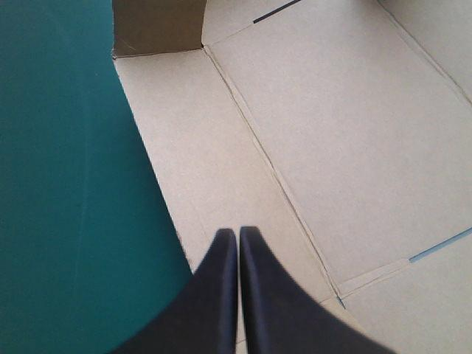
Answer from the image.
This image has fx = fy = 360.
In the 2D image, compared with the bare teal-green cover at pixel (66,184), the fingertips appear lower.
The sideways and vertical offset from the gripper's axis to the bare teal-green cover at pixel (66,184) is 16.7 centimetres left and 8.4 centimetres down.
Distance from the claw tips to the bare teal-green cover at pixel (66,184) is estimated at 30.3 centimetres.
